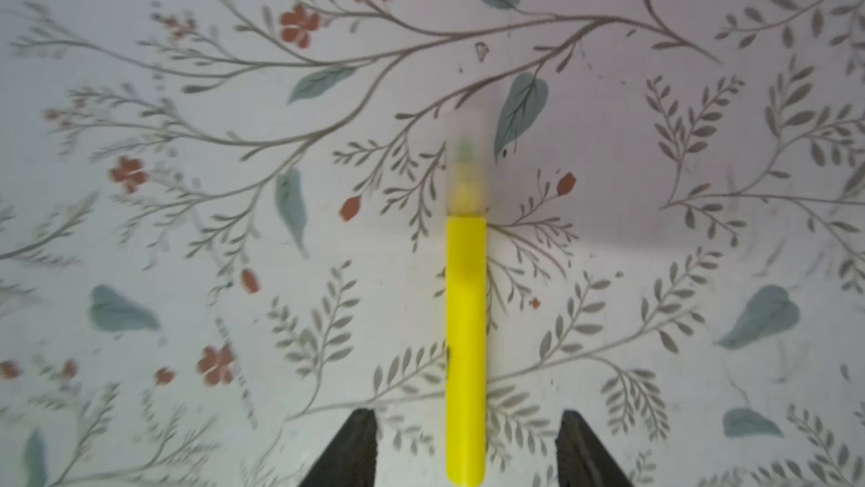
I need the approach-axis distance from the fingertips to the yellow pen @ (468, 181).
7.2 cm
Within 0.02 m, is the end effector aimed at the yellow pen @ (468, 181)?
no
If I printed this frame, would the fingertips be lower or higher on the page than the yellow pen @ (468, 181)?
lower
